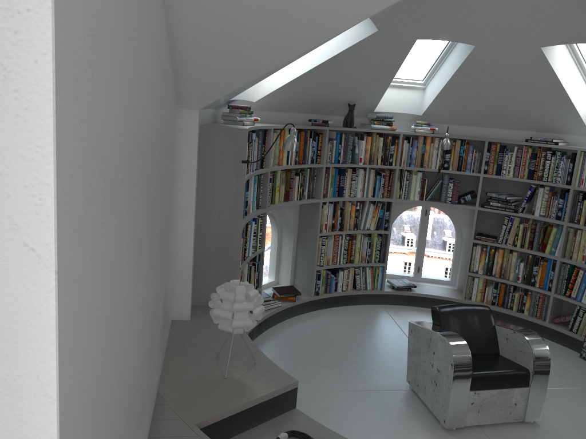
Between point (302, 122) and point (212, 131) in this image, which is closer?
point (212, 131)

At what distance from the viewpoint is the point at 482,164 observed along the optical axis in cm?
563

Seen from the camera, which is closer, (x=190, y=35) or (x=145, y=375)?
(x=145, y=375)

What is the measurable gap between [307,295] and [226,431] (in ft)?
10.2

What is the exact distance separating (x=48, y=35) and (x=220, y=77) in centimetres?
217

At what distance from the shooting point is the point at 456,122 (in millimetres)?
5906

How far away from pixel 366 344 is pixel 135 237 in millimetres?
3776

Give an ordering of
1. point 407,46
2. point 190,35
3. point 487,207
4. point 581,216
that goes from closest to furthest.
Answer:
point 190,35, point 407,46, point 581,216, point 487,207

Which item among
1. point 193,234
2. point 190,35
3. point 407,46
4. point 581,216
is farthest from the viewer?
point 581,216

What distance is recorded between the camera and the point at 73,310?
36.3 inches

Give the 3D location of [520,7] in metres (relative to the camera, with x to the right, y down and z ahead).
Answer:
(1.87, -1.62, 4.17)

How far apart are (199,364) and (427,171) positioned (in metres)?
3.97

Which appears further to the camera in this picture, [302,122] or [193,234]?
[302,122]

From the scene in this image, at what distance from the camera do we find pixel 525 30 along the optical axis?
14.4ft

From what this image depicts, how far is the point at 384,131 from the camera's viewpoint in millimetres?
5610

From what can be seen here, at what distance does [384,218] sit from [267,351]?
213 centimetres

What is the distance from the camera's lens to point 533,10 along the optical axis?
4151 millimetres

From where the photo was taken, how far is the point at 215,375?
2.91 m

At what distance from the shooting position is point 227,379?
113 inches

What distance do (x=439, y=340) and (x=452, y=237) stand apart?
2970cm

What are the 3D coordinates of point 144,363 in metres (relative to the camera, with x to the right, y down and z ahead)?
(-0.60, 0.65, 2.06)

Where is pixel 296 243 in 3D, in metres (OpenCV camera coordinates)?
(0.04, 0.45, 5.79)

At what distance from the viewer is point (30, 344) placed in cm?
83
